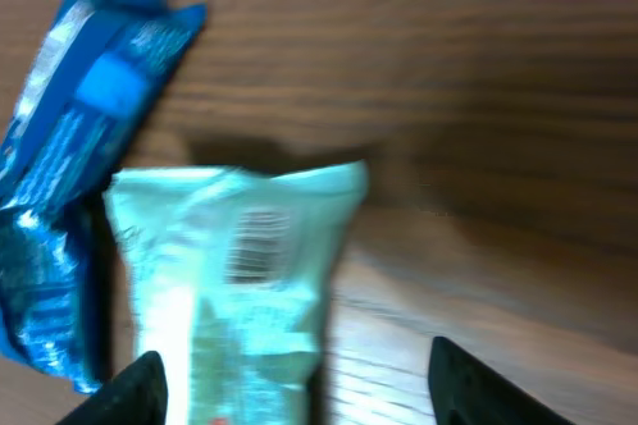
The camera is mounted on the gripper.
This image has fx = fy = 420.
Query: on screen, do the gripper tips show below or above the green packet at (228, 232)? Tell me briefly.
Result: The gripper tips appear below the green packet at (228, 232) in the picture.
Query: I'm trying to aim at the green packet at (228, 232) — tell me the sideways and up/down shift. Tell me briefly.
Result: That's 0.7in to the left and 0.8in up.
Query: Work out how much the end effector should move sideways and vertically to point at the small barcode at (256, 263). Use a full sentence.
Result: Move 0.3in to the left and 0.5in up to align with the small barcode at (256, 263).
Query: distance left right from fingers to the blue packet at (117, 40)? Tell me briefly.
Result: Something like 2.4in to the left.
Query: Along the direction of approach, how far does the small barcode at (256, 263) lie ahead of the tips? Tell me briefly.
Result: Approx. 1.2in.
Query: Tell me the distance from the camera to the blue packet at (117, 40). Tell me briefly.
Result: 5.9in or so.
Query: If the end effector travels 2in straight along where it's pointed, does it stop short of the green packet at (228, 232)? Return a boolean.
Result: False
